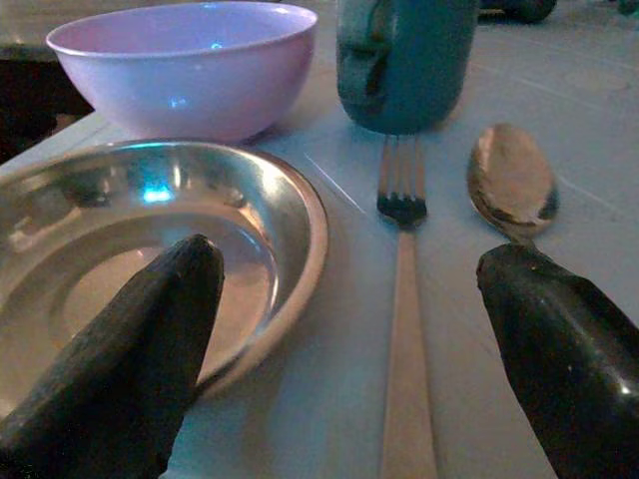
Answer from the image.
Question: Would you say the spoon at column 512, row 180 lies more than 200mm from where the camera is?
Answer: No

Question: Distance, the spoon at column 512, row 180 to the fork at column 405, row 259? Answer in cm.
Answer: Approximately 6.1cm

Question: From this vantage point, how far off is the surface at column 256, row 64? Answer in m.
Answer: Approximately 0.179m

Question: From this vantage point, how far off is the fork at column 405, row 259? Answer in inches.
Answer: Approximately 6.0in

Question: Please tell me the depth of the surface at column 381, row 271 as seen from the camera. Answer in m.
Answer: Approximately 0.150m

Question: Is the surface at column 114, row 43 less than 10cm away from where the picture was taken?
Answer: No

